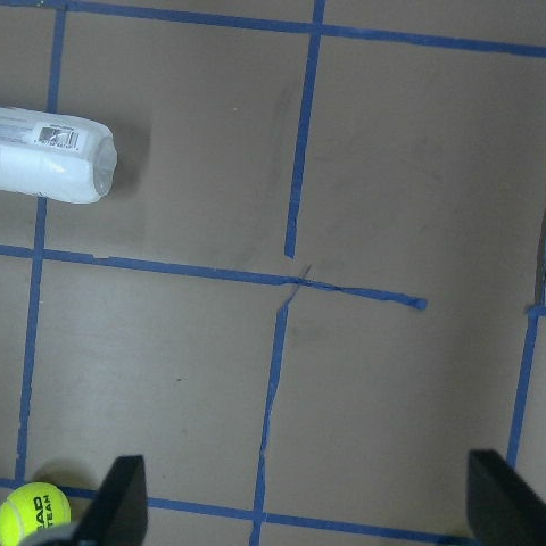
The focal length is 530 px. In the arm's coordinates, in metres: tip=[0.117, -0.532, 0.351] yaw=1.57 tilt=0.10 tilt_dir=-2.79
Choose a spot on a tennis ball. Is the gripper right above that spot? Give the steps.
Tennis ball: at (35, 506)
Where the gripper would land: (292, 329)
Gap right in the picture ≈ -0.239 m
Gap up in the picture ≈ -0.155 m
Picture right, in the arm's axes = (cos(yaw), sin(yaw)) = (cos(1.57), sin(1.57)) = (0.001, 1.000)
Picture up, in the arm's axes = (-sin(yaw), cos(yaw)) = (-1.000, 0.001)
Move = gap right × picture right + gap up × picture up = -0.239 × (0.001, 1.000) + (-0.155) × (-1.000, 0.001) = (0.155, -0.239) m
Goal = tip + move = (0.117, -0.532) + (0.155, -0.239) = (0.272, -0.771) m
Length of the move = √(0.155² + (-0.239)²) = 0.285 m
Lined up (within 0.02 m)? 0.285 ≥ 0.02, so no
